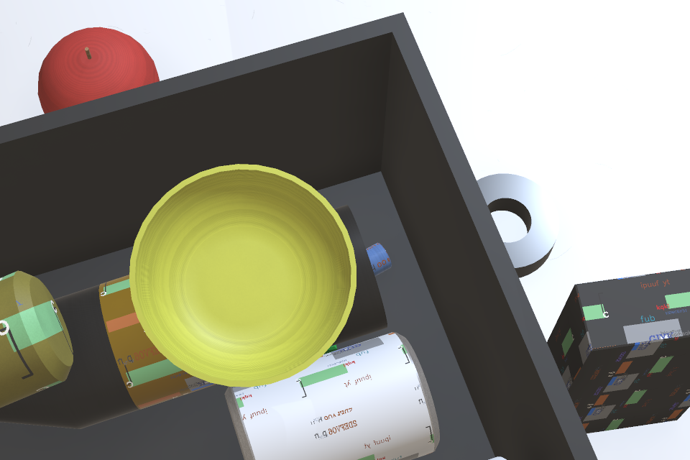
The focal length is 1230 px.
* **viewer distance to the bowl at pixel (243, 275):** 67.5 cm.
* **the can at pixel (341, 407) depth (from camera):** 68.4 cm.
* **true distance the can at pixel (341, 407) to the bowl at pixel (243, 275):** 9.2 cm.
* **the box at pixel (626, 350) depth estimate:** 60.9 cm.
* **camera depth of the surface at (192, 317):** 66.7 cm.
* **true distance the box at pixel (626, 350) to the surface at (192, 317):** 23.0 cm.
